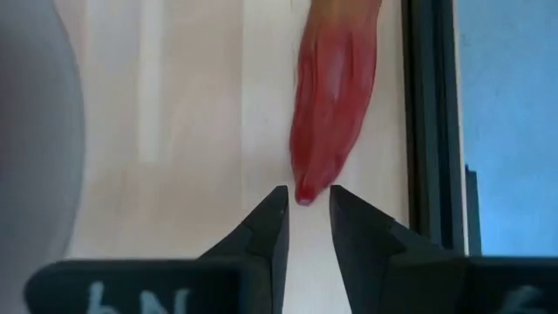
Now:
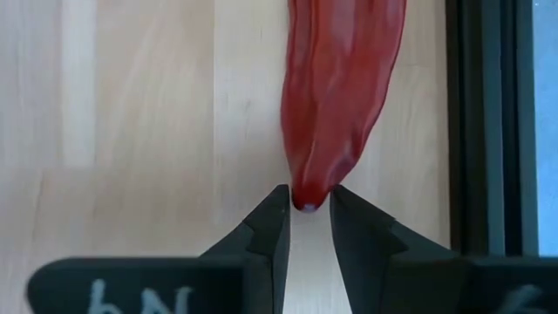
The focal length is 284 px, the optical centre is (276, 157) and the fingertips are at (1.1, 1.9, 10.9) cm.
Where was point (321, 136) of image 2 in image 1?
[317, 154]
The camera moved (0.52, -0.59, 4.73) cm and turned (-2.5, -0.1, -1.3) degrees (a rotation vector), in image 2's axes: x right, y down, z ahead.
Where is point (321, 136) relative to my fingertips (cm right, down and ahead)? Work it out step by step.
In image 1: (317, 154)
Lens distortion: small
With the camera's turn undone = (317, 154) rotated by (2.5, 0.1, 1.3) degrees = (318, 143)
Shift in y = 143 - 136 = 7 px, too small to triangulate
Depth ≈ 10.1 cm
Right of the camera = (x - centre x) · depth / focal length = (321 - 276) · 10.1 / 284 = 1.6 cm
Down from the camera = (y - centre y) · depth / focal length = (136 - 157) · 10.1 / 284 = -0.7 cm
From the fingertips = (right, down, depth) - fingertips = (1.6, -0.7, 10.1) - (1.1, 1.9, 10.9) = (0.5, -2.6, -0.8) cm
Between the fingers? no
